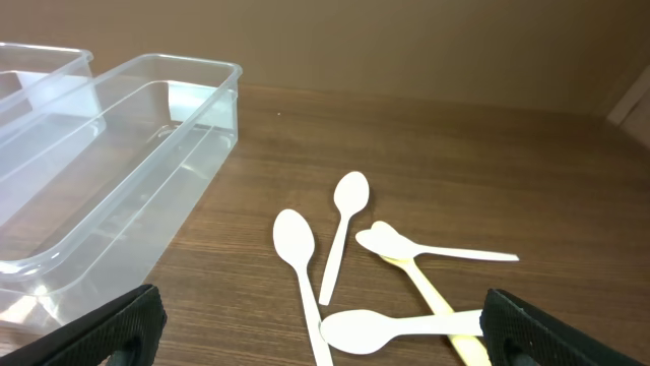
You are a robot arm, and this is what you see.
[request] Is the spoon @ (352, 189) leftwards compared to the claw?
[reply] no
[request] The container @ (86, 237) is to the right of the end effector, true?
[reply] no
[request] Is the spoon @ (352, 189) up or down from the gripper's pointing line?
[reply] down
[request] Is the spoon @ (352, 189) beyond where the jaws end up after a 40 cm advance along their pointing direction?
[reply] no
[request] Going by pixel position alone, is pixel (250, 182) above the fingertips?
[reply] yes
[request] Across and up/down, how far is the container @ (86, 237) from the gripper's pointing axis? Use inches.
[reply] 5.5 in left; 1.6 in down
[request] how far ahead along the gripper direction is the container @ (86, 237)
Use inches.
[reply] about 3.5 in
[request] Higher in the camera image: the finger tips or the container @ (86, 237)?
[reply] the container @ (86, 237)
